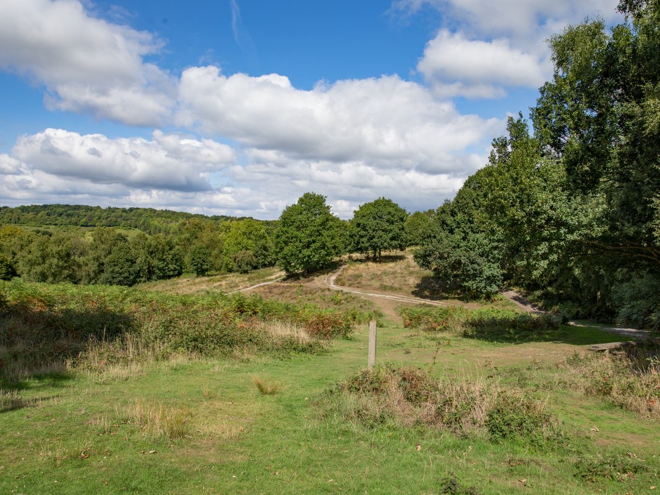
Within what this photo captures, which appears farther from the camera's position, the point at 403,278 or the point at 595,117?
the point at 403,278

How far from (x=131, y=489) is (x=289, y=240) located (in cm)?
5014

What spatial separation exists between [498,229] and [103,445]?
17183 mm

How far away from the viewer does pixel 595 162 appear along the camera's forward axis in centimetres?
1601

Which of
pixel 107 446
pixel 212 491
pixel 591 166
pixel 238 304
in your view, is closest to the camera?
pixel 212 491

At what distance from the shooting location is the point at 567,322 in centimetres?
2788

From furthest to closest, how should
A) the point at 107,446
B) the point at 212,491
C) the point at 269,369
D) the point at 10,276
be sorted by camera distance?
the point at 10,276 → the point at 269,369 → the point at 107,446 → the point at 212,491

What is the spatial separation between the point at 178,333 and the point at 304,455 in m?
9.53

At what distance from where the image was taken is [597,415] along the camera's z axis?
883cm

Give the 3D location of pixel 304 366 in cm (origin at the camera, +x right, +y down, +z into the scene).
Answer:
(-87, 412, 1442)

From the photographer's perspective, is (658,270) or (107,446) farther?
(658,270)

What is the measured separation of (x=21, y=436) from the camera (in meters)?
6.78

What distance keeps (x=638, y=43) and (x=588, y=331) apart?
14.8m

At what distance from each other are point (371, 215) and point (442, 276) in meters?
19.1

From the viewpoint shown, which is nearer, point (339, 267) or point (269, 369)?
point (269, 369)

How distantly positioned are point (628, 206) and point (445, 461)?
12249mm

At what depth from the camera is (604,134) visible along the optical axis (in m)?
15.9

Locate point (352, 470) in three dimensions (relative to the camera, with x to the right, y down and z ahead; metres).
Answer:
(0.34, 3.38, 6.31)

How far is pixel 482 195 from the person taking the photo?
37.1m

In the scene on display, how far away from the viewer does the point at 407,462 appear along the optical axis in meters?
6.59

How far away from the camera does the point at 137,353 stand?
44.0 feet

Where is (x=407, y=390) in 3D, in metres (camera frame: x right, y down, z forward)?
(1.72, 3.14, 9.12)

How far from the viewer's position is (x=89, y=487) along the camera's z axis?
5361 millimetres
